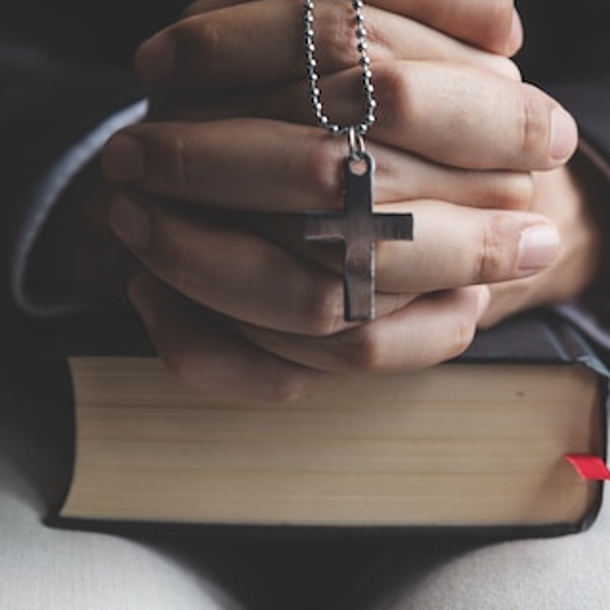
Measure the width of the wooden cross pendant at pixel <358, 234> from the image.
About 1.0 inches across.
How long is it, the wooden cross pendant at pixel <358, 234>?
Looks like 1.6 inches.
